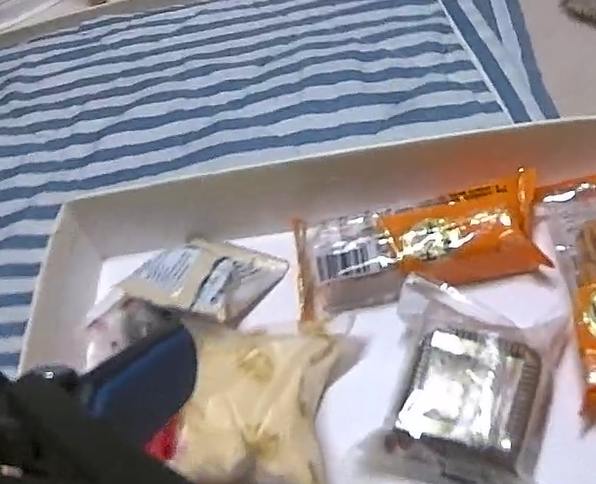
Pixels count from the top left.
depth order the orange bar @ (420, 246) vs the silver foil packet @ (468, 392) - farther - the orange bar
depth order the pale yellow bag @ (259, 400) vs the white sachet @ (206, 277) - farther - the white sachet
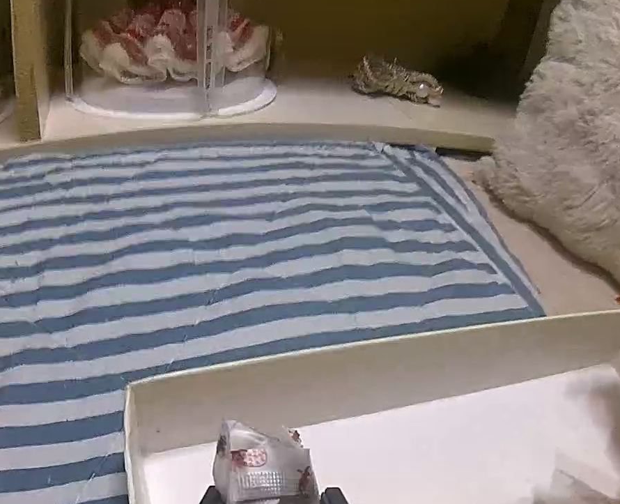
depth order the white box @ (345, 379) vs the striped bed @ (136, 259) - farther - the striped bed
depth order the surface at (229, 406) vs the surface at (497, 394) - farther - the surface at (497, 394)
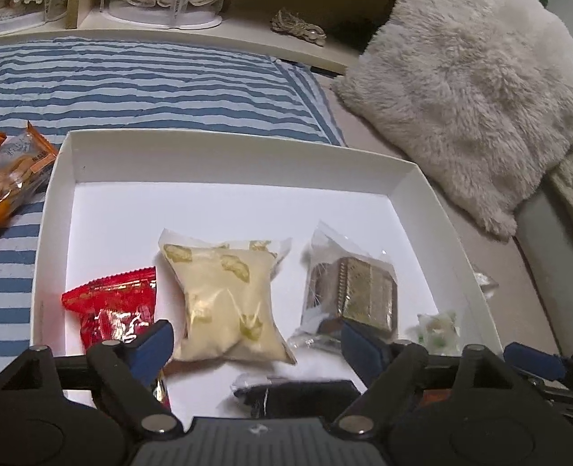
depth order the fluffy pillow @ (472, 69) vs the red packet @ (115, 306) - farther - the fluffy pillow
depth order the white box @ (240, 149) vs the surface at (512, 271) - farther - the surface at (512, 271)
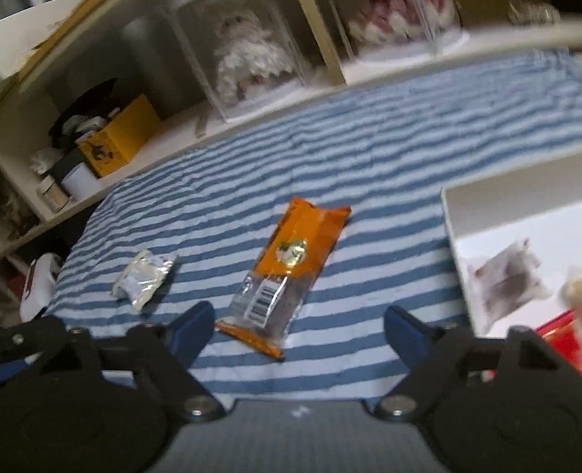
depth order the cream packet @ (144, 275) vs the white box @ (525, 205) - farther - the cream packet
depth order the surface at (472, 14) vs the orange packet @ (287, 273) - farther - the surface at (472, 14)
